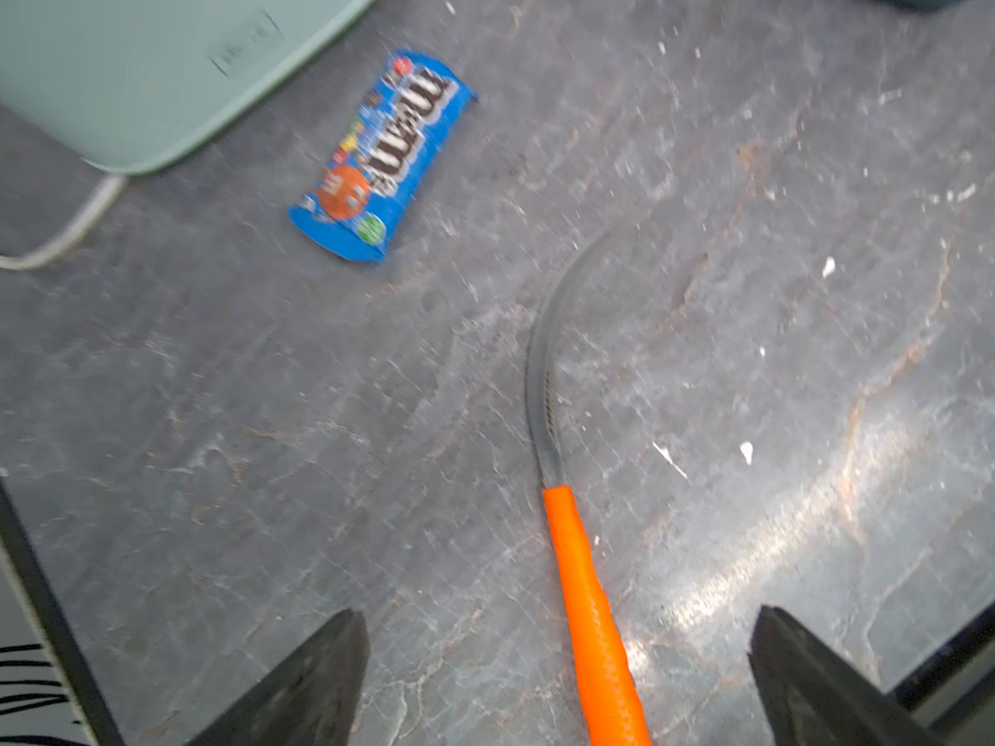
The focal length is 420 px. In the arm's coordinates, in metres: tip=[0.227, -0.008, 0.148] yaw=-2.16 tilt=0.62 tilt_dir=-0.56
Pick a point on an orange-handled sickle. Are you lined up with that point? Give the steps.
Orange-handled sickle: at (611, 702)
Spot straight below the gripper: (564, 519)
Error right in the picture ≈ 0.022 m
Error up in the picture ≈ -0.082 m
Picture right, in the arm's axes = (cos(yaw), sin(yaw)) = (cos(-2.16), sin(-2.16)) = (-0.556, -0.831)
Picture up, in the arm's axes = (-sin(yaw), cos(yaw)) = (0.831, -0.556)
Move = error right × picture right + error up × picture up = 0.022 × (-0.556, -0.831) + (-0.082) × (0.831, -0.556) = (-0.080, 0.027) m
New position = tip + move = (0.227, -0.008) + (-0.080, 0.027) = (0.147, 0.019) m
Distance to move = √((-0.080)² + 0.027²) = 0.084 m
Lined up (within 0.02 m)? 0.084 ≥ 0.02, so no
